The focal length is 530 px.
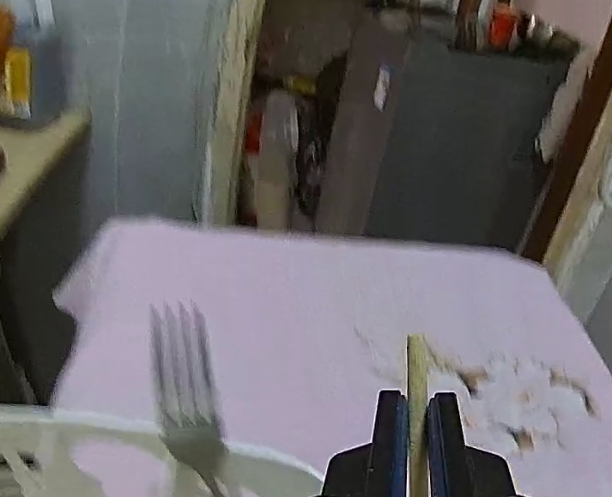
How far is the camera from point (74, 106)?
0.78m

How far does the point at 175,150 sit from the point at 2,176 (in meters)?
0.32

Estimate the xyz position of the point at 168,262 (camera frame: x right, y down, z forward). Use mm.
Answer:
(-129, 12, 484)

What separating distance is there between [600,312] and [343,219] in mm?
780

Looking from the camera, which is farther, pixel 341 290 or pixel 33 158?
pixel 33 158

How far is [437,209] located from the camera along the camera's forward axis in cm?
135.8

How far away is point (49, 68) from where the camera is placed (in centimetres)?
67.9

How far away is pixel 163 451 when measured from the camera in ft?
0.68

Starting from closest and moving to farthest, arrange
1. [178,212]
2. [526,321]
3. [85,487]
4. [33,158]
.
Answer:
[85,487]
[526,321]
[33,158]
[178,212]

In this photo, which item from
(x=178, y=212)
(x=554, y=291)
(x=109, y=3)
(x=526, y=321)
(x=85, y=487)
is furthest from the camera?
(x=178, y=212)

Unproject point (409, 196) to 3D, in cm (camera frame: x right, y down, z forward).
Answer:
(26.0, -13.2, 132.8)

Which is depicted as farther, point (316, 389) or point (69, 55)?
point (69, 55)

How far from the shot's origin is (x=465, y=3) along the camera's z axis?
5.942 feet

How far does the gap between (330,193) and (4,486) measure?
5.094 ft

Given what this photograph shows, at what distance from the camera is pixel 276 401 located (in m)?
0.38

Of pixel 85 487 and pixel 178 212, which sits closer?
pixel 85 487

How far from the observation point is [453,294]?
519mm

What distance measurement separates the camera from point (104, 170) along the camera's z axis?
2.770ft

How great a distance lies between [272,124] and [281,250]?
123.3cm

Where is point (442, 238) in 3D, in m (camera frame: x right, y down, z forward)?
(0.371, -0.029, 1.413)

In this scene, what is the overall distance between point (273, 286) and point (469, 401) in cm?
20.2

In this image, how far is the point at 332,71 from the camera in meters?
1.74

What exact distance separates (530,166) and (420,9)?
2.695 ft
